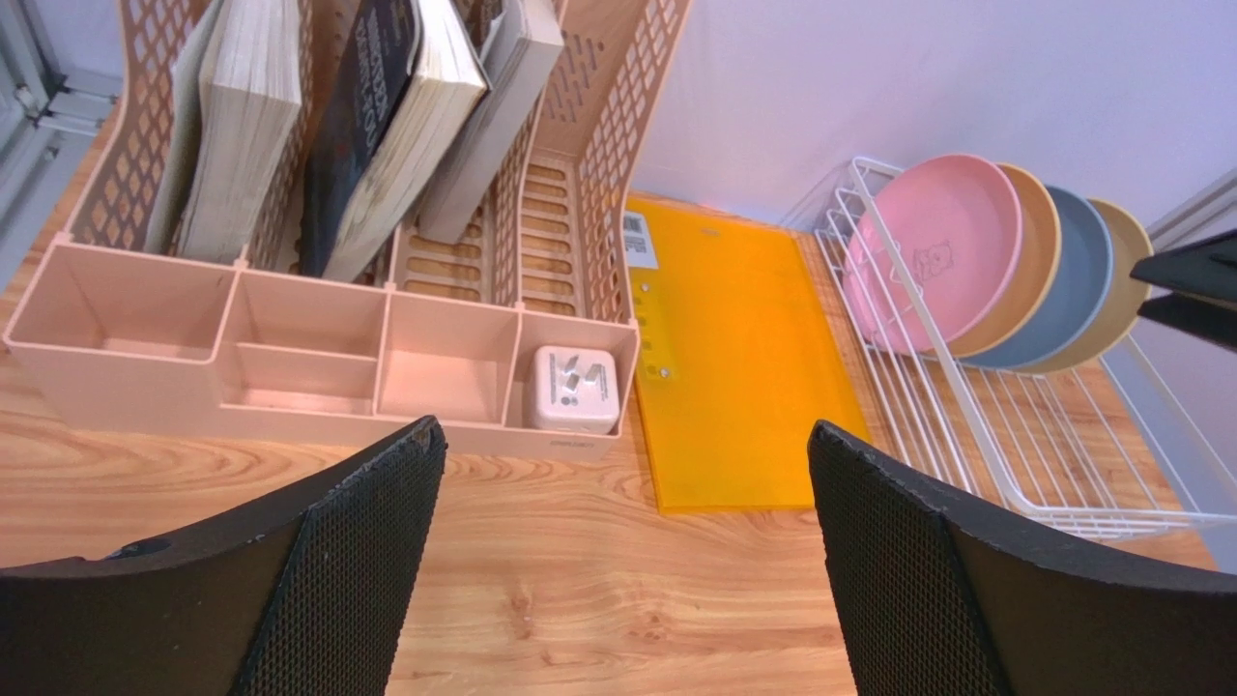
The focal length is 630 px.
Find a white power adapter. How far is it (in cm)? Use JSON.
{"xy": [573, 390], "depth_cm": 41.8}
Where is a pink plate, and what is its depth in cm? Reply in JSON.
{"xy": [951, 211], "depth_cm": 61.8}
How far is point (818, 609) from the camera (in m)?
0.47
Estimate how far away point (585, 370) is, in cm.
43.0
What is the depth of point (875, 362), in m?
0.66
